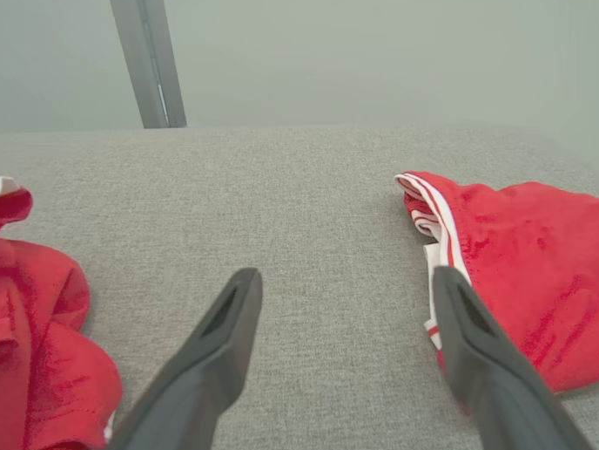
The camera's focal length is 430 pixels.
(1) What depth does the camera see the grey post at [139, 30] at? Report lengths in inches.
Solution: 26.4 inches
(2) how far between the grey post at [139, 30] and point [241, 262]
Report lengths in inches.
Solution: 22.0 inches
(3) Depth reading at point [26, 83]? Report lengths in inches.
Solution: 27.9 inches
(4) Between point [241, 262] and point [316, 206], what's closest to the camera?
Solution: Point [241, 262]
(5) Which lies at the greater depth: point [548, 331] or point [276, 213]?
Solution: Point [276, 213]
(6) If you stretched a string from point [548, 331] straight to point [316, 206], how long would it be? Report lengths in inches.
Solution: 6.6 inches
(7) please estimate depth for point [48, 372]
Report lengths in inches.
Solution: 6.8 inches
